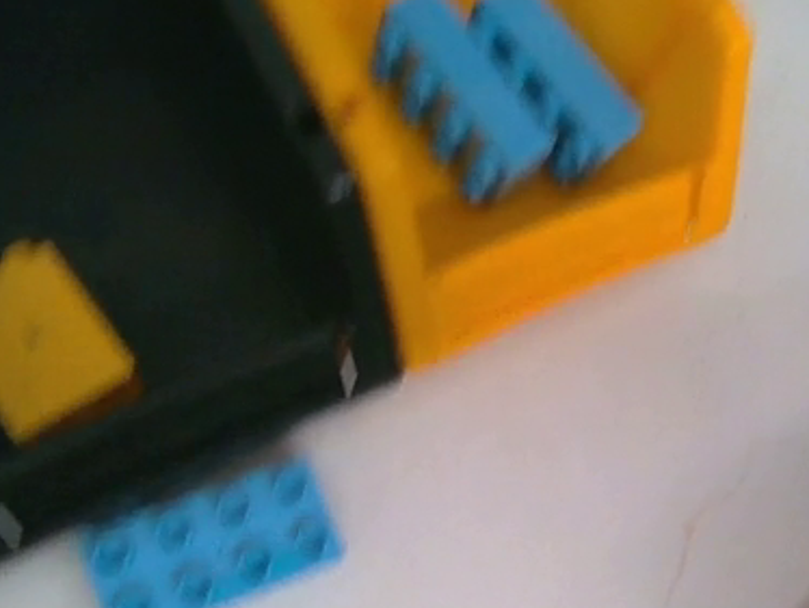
To get to the yellow bin located at (567, 239), what vertical direction in the photo does the flat blue brick located at (208, 550) need to move in?
Answer:
up
With fingers that open to 0.02 m, is the flat blue brick located at (208, 550) too wide for the gripper to close around it?
Answer:
yes
which way must the yellow bin located at (567, 239) travel sideways to end up centred in the photo?
Answer:
left
Which side of the flat blue brick located at (208, 550) is the yellow bin located at (567, 239) on in the image, left or right?
Answer:
right
With the black bin located at (156, 152) as the reference, is the yellow bin located at (567, 239) to its left or right in the image?
Answer:
right
Toward the black bin located at (156, 152) in the image: is the flat blue brick located at (208, 550) moved up or down?
Answer:
up
